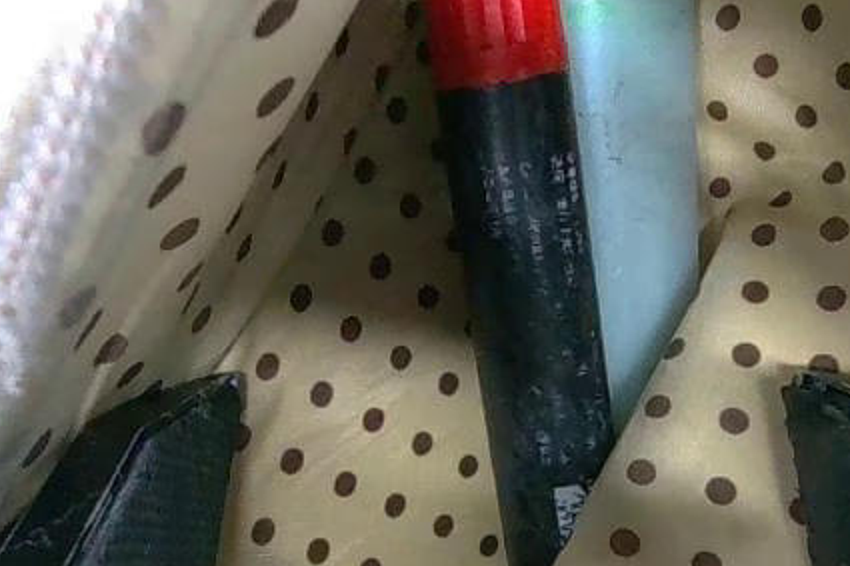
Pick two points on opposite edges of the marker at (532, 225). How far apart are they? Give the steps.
True span ≈ 1.6 cm
Opposite edges: (458, 236), (585, 218)
Span in pixels = √((585 - 458)² + (236 - 218)²) = 128 px
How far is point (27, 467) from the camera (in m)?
0.068
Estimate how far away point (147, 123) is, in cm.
5.7
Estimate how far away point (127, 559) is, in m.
0.066
